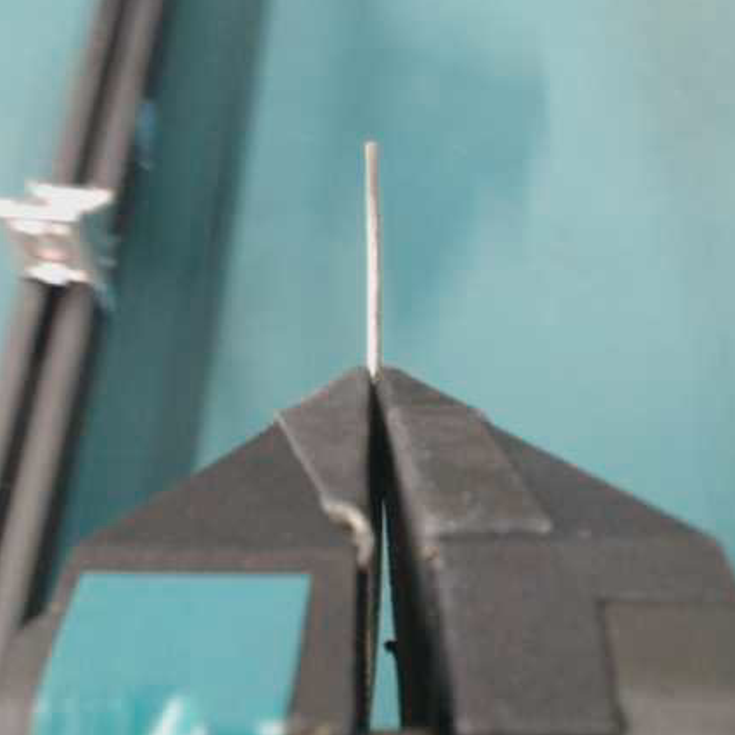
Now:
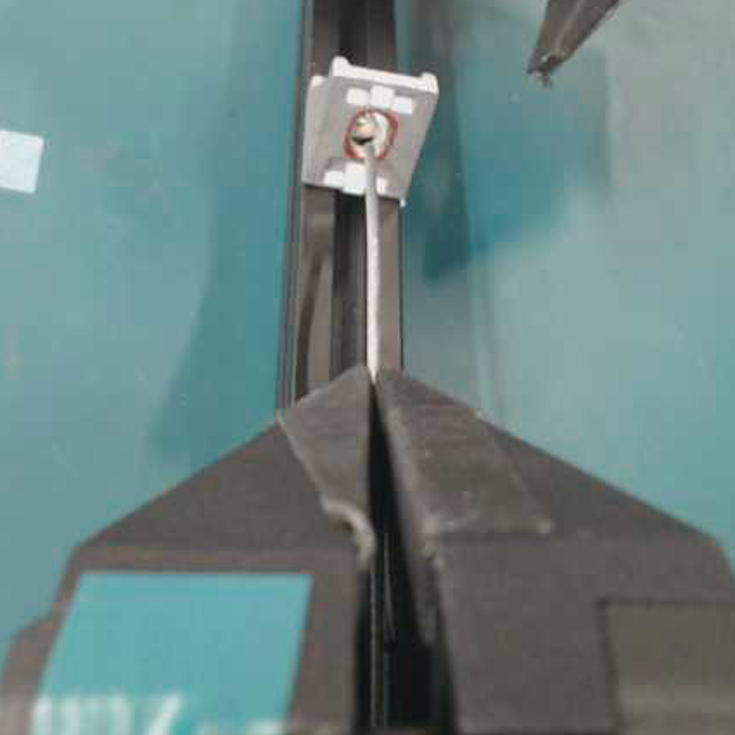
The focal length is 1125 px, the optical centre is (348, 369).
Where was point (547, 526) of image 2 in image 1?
on the gripper
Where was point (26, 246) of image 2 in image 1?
out of view
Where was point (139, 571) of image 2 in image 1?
on the gripper
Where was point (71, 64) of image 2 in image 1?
out of view
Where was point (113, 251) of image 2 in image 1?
out of view
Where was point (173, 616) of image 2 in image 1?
on the gripper
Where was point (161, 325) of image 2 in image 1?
out of view
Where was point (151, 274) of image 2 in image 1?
out of view
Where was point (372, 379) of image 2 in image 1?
on the gripper
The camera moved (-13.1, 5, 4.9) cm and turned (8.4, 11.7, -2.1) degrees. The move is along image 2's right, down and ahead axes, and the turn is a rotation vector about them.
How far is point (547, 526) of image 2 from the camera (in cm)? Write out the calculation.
Match in image 1: it moves with the camera, so can't triangulate
Estimated depth ≈ 9.7 cm
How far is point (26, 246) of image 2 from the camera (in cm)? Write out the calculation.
Match in image 1: out of view, so can't triangulate
Estimated depth ≈ 23.8 cm
